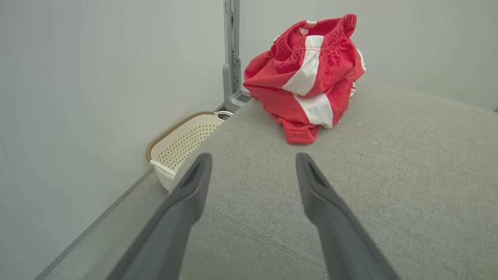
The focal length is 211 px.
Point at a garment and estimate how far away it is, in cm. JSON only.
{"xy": [307, 81], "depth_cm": 26.0}
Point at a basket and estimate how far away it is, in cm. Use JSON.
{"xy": [182, 141], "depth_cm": 71.6}
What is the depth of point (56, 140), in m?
0.368
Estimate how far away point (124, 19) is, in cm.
42.2
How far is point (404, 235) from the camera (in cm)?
21.0
